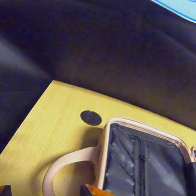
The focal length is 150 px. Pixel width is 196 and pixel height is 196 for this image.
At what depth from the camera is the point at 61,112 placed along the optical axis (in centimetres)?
34.6

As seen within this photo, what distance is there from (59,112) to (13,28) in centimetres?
25.4

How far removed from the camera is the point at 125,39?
29.4 cm

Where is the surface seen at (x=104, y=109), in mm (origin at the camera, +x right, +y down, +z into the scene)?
(18, 36, 406)

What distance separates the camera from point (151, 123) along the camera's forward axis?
0.443 metres

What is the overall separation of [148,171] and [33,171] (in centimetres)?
21.1

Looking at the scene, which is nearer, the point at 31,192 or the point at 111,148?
the point at 31,192

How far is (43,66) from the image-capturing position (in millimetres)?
375

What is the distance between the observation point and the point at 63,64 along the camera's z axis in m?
0.370

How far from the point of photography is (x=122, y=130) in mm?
295

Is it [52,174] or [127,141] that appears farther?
[127,141]

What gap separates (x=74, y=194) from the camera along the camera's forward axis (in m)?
0.197

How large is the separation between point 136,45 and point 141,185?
30.1 cm

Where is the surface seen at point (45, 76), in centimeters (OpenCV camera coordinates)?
(-14.5, -7.2, 40.7)

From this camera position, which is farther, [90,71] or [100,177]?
[90,71]

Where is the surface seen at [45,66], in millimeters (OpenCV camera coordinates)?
(-134, -99, 376)

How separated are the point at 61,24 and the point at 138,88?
0.853ft

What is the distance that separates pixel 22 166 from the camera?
20.1cm

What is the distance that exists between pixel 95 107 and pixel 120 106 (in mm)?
86

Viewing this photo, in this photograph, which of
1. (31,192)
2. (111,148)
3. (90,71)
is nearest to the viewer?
(31,192)

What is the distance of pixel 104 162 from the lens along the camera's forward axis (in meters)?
0.204

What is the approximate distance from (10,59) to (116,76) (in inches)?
10.74

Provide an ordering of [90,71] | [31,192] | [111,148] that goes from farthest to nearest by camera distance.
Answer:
[90,71]
[111,148]
[31,192]
